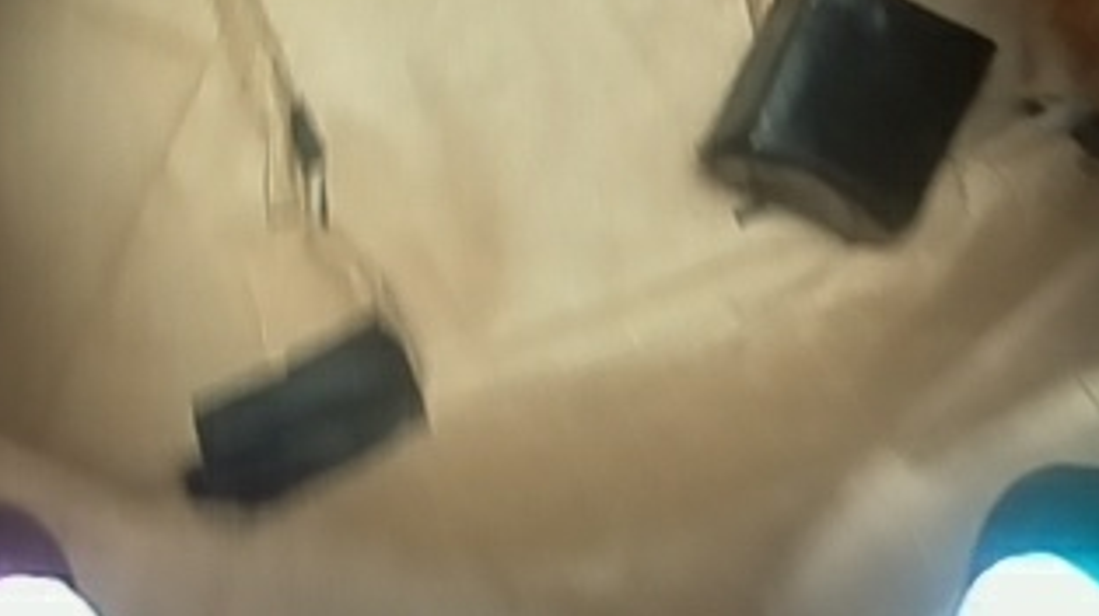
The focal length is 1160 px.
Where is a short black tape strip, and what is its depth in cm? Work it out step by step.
Location: (309, 407)
Opposite edges: (182, 482), (410, 366)
Size in the image = √((410 - 182)² + (482 - 366)²) = 256 px
Actual size ≈ 5.6 cm
Distance = focal length · actual size / size in the image = 1160 · 5.6 / 256 = 25.4 cm
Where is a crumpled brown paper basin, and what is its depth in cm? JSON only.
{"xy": [481, 474], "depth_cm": 23.7}
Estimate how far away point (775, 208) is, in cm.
25.1
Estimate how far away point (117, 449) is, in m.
0.251
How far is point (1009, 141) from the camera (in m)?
0.237
